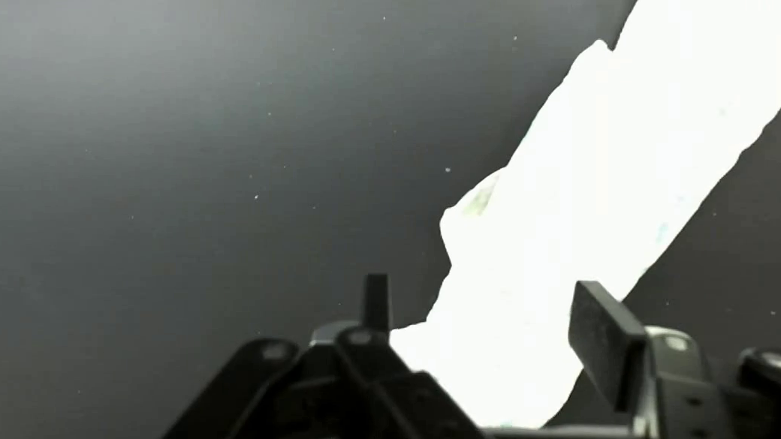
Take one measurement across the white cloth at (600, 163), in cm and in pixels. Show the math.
Real size ≈ 9.2 cm
Opposite edges: (536, 117), (684, 225)
Size in the image = √((684 - 536)² + (225 - 117)²) = 183 px
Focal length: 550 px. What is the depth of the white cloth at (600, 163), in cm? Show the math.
Distance = focal length × real size / size in the image = 550 × 9.2 / 183 = 27.7 cm
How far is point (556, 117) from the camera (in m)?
0.276
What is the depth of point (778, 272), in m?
0.283
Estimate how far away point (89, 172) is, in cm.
37.5
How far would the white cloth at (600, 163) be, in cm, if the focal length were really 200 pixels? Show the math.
Distance = focal length × real size / size in the image = 200 × 9.2 / 183 = 10.1 cm
